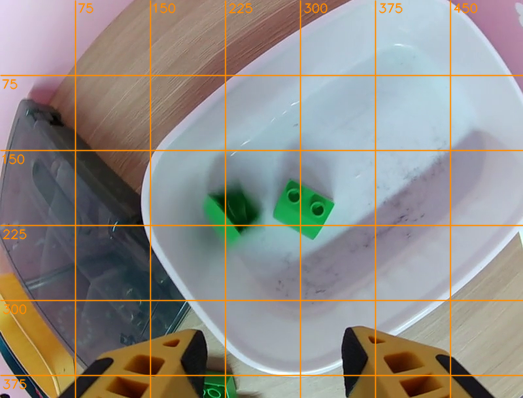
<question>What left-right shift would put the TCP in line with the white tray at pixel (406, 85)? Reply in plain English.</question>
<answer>Measured sideways from the fingers, the position of the white tray at pixel (406, 85) is 9.9 centimetres right.</answer>
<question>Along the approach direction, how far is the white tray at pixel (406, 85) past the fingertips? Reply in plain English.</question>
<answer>Measured along the approach axis, the fingertips are short of the white tray at pixel (406, 85) by 13.5 centimetres.</answer>
